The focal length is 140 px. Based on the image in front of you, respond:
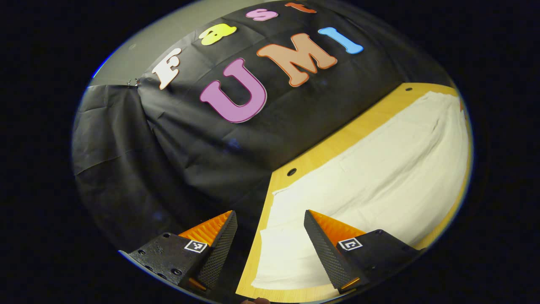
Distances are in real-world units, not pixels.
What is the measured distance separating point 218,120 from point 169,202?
535 millimetres

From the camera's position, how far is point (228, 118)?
60.3cm

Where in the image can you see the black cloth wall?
(177, 161)

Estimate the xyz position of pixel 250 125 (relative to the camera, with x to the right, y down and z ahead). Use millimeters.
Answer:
(-89, -162, 619)

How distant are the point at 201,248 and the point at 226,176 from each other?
679 millimetres

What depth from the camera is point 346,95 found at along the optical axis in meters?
0.528

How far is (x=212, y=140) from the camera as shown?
646 mm

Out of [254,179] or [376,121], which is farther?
[254,179]

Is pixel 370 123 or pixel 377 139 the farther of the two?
pixel 370 123

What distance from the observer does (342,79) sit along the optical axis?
0.493m

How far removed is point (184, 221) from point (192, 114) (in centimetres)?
61.9

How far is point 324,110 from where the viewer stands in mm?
576

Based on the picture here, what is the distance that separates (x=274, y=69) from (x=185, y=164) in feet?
2.410

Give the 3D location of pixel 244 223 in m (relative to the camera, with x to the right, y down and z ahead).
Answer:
(-0.172, 0.529, 0.804)

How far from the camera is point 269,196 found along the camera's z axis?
537 millimetres

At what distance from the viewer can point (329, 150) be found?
0.546m

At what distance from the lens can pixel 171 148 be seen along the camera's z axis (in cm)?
63.7

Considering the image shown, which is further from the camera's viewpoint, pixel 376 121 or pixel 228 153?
pixel 228 153
